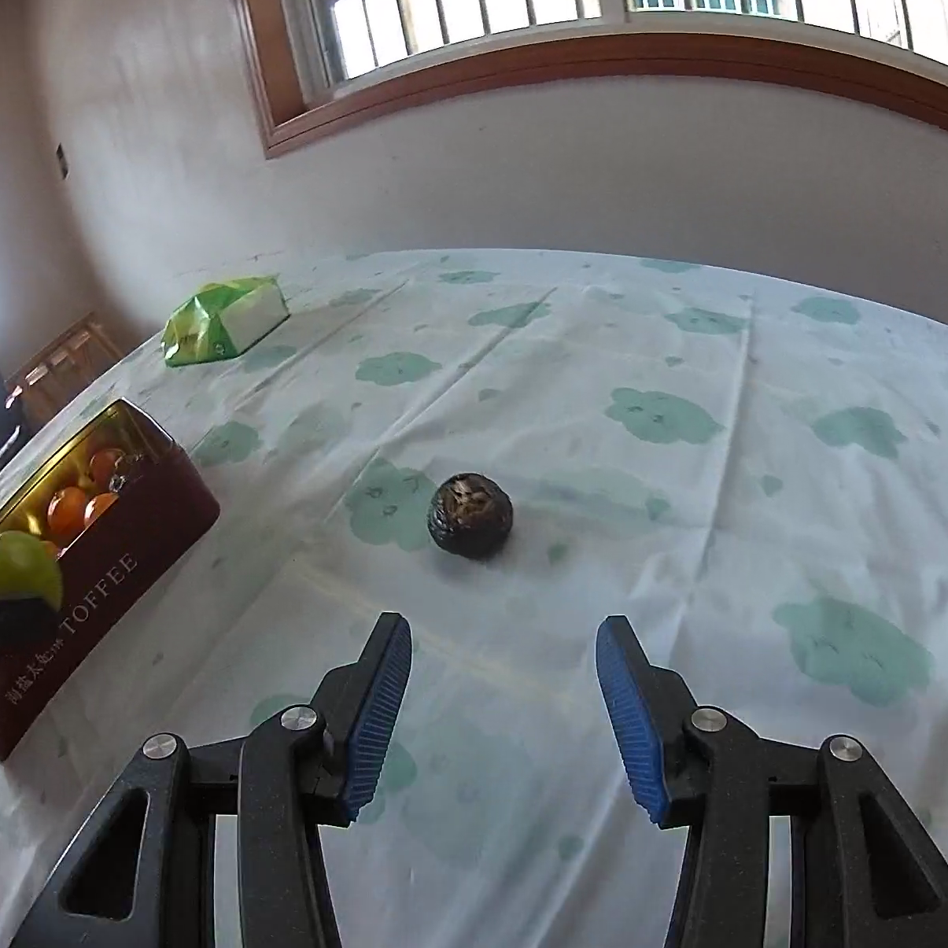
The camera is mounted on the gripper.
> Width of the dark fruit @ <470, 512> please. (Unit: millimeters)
35mm
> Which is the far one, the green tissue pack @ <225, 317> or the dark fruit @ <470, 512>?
The green tissue pack
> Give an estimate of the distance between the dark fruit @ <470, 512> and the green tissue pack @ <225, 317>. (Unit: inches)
14.8in
